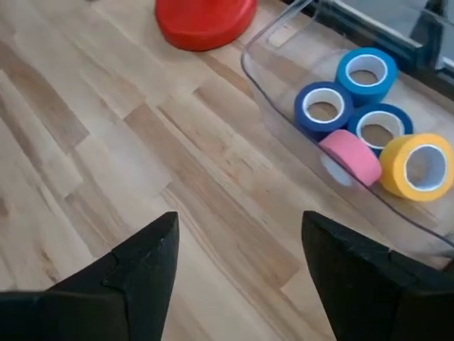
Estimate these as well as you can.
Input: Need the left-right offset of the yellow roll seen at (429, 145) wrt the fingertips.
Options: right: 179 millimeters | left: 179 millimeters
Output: right: 179 millimeters
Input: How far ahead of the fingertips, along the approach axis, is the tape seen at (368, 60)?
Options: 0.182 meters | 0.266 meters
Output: 0.266 meters
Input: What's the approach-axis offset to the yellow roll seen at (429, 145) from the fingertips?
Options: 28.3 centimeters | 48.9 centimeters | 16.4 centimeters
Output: 16.4 centimeters
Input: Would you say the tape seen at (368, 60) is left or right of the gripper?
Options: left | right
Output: right
